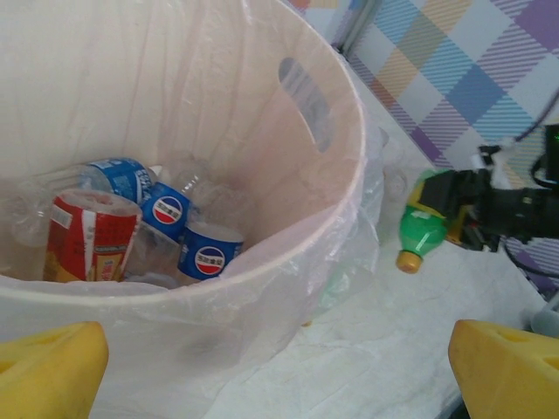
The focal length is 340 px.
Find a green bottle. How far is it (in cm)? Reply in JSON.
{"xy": [424, 229], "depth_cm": 43.4}
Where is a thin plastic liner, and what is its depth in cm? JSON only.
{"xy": [228, 82], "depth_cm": 31.1}
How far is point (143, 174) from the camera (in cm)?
35.8
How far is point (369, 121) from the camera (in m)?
0.206
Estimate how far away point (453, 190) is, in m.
0.411
